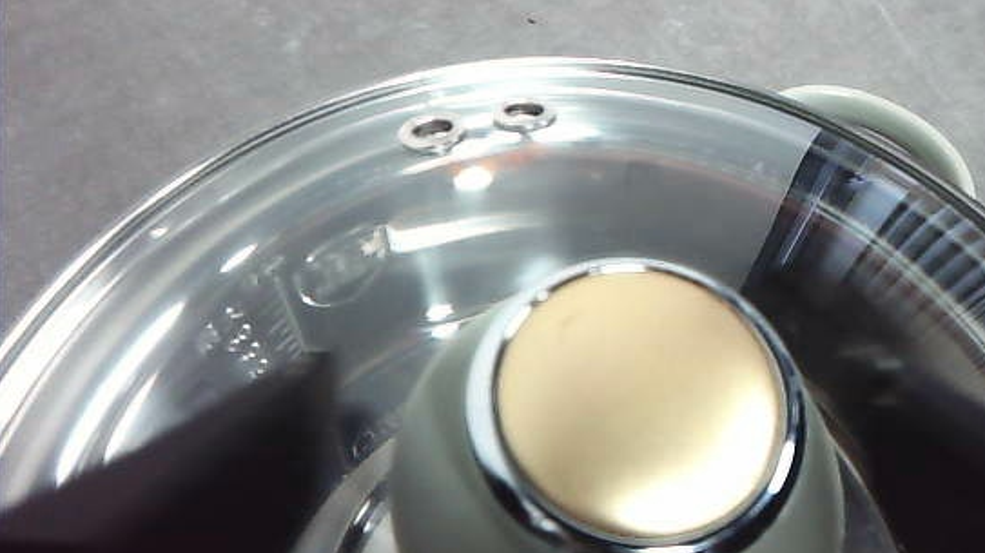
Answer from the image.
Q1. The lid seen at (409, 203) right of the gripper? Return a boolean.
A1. False

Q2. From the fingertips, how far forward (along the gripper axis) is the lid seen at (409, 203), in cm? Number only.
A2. 7.3

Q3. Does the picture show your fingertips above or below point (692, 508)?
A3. Above

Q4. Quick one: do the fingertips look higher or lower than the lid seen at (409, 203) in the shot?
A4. Lower

